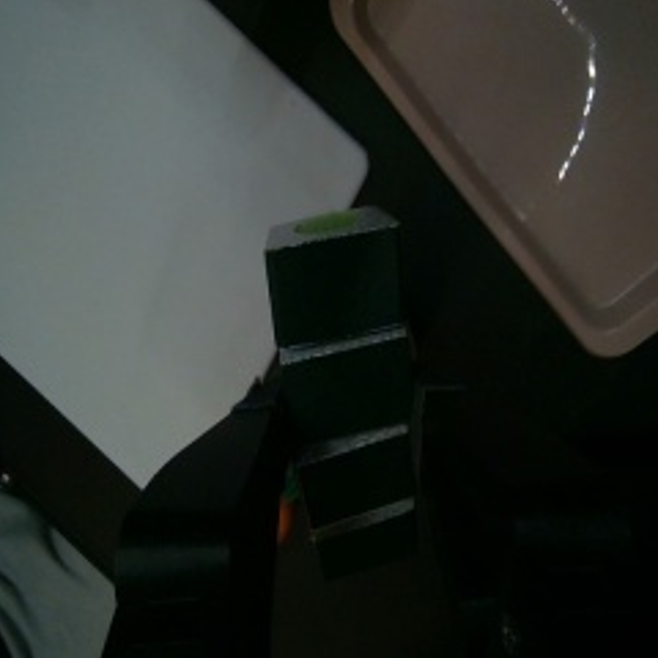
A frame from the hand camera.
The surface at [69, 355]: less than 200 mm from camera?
no
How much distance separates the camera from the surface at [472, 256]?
245 mm
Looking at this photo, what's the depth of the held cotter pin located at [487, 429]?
I don't see the held cotter pin anywhere in the frame.
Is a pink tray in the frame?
yes
